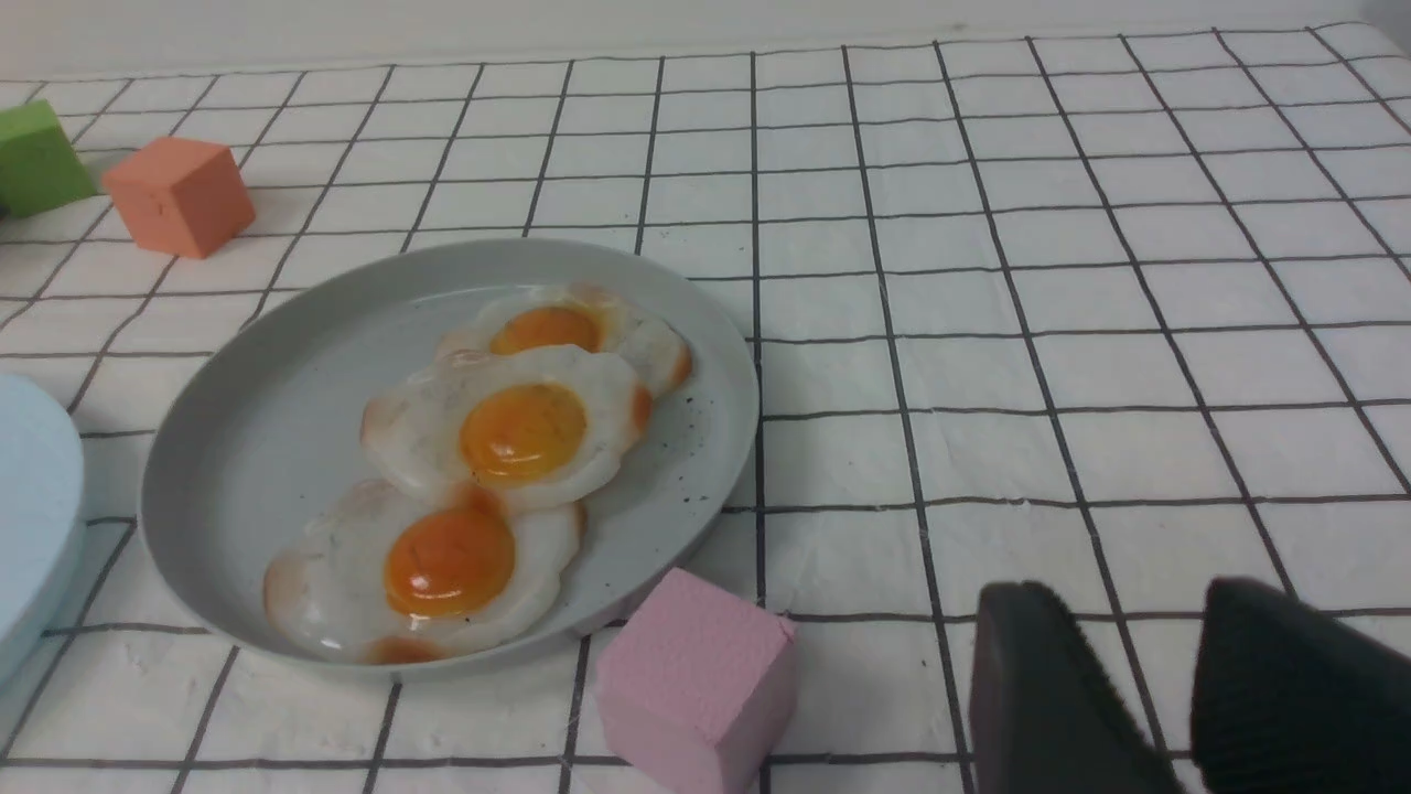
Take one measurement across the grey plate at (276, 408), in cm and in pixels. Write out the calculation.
True size ≈ 18.0 cm
Opposite edges: (138, 519), (757, 405)
Size in pixels = √((757 − 138)² + (519 − 405)²) = 629 px
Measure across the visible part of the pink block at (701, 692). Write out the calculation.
True size ≈ 4.8 cm
Opposite edges: (606, 646), (784, 732)
Size in pixels = √((784 − 606)² + (732 − 646)²) = 198 px
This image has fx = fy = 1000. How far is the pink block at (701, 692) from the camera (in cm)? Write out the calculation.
Depth = focal length × true size / size in pixels = 1000 × 4.8 / 198 = 24.2 cm
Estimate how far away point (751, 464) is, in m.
0.31
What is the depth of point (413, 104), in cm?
50.4
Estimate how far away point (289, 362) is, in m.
0.35
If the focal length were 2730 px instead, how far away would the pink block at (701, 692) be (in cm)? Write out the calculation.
Depth = focal length × true size / size in pixels = 2730 × 4.8 / 198 = 66.2 cm
